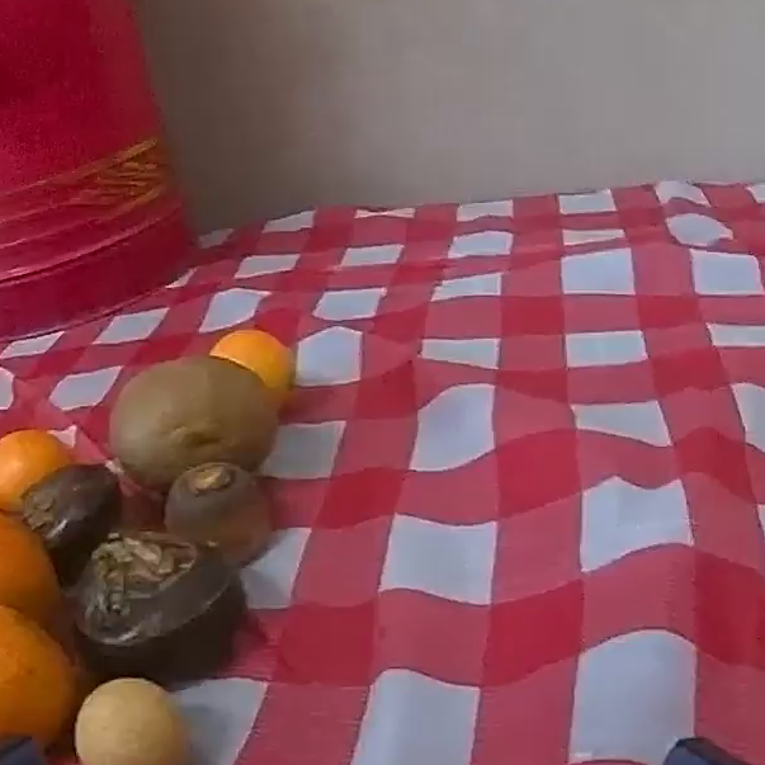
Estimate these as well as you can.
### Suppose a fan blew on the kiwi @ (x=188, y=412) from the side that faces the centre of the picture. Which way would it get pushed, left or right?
left

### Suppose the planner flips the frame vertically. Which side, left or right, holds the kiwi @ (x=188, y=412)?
left

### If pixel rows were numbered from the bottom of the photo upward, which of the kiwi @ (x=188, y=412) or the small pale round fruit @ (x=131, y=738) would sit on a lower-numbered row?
the small pale round fruit

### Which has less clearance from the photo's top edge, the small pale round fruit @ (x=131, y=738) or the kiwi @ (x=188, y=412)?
the kiwi

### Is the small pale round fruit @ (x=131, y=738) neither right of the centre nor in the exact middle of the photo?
yes

